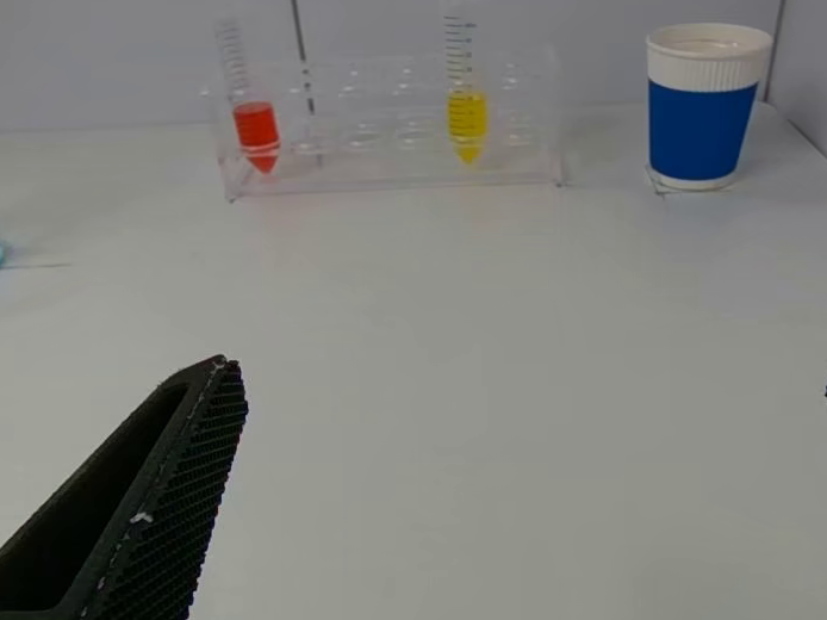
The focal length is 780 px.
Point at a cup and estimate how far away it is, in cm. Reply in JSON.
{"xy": [707, 57], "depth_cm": 46.1}
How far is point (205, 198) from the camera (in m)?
0.548
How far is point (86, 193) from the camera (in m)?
0.566
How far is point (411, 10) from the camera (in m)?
0.631
